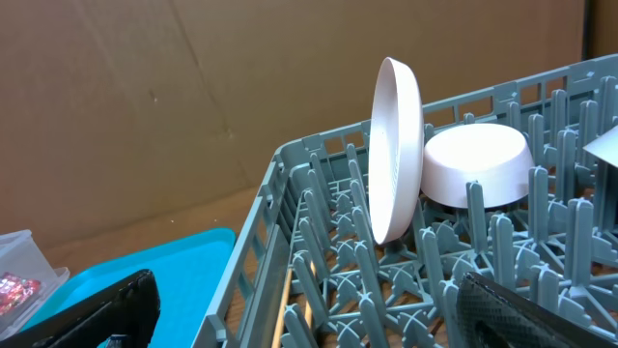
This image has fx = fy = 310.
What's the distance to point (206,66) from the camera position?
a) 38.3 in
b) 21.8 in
b)
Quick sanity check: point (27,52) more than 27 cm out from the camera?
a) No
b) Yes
b)
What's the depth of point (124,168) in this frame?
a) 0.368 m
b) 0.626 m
b)
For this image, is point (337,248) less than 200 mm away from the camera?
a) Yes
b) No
b)
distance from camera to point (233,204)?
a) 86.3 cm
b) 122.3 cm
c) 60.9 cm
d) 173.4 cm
c)
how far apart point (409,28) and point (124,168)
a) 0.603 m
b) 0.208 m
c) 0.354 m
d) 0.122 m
a)
